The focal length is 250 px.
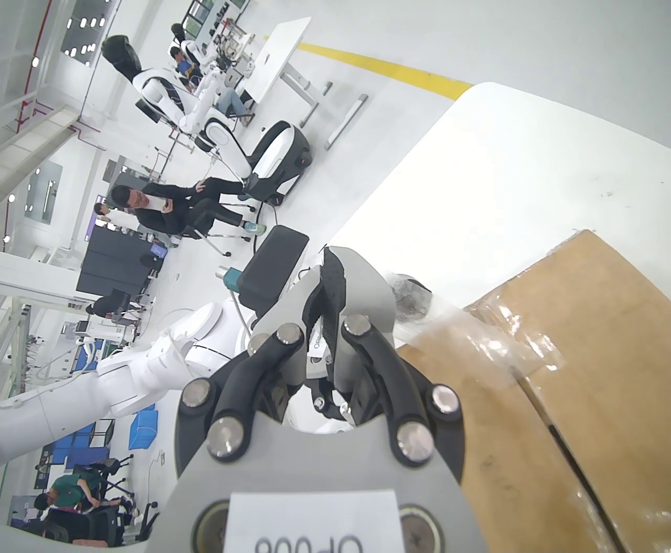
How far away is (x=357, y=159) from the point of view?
67.78 inches

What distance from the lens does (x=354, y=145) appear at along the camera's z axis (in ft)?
5.88

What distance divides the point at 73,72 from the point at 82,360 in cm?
604.7

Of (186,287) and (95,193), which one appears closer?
(186,287)

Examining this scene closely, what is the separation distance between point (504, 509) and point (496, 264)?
312mm

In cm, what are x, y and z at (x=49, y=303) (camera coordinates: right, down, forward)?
(-577.9, 75.0, 485.3)

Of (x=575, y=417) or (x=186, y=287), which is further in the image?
(x=186, y=287)

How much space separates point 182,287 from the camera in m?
3.74

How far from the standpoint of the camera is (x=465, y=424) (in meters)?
0.22

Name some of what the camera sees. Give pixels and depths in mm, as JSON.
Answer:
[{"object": "box", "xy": [550, 394], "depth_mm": 186}]

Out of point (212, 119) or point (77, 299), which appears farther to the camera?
point (77, 299)

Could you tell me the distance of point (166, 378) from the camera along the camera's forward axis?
13.14 inches

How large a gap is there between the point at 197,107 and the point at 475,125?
1626 millimetres

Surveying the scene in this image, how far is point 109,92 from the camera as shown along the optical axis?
5143 millimetres

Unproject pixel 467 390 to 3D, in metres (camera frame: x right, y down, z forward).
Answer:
(0.135, 0.118, 0.232)

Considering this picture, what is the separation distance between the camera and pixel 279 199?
2.21m

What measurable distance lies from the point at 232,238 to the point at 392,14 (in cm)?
258.4

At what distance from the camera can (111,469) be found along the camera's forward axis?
3.26 m
